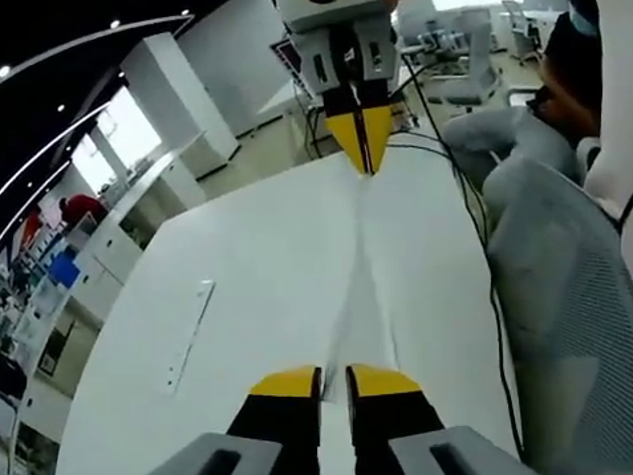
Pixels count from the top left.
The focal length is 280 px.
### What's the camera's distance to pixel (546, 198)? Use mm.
Roughly 245 mm.

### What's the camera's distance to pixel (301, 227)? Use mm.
Roughly 647 mm.

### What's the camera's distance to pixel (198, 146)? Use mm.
Roughly 3928 mm.

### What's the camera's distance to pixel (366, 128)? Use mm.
Roughly 188 mm.

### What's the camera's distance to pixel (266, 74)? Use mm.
Roughly 4109 mm.

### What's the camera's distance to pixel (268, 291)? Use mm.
Roughly 541 mm.

